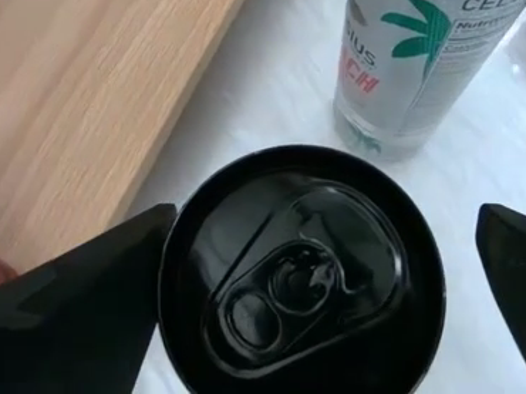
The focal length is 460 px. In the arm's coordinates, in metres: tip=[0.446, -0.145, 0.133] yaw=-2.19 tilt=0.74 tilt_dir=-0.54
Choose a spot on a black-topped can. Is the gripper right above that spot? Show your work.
Black-topped can: pixel (299, 266)
Where the gripper would land: (323, 222)
Error right in the image ~ -0.006 m
Error up in the image ~ -0.013 m
Image right, in the arm's axes = (cos(yaw), sin(yaw)) = (cos(-2.19), sin(-2.19)) = (-0.580, -0.814)
Image up, in the arm's axes = (-sin(yaw), cos(yaw)) = (0.814, -0.580)
Move = error right * image right + error up * image up = -0.006 * (-0.580, -0.814) + (-0.013) * (0.814, -0.580) = (-0.007, 0.012) m
Target = tip + move = (0.446, -0.145) + (-0.007, 0.012) = (0.439, -0.133) m
Distance to move = sqrt((-0.007)**2 + 0.012**2) = 0.014 m
Lined up (within 0.02 m)? 0.014 < 0.02, so yes
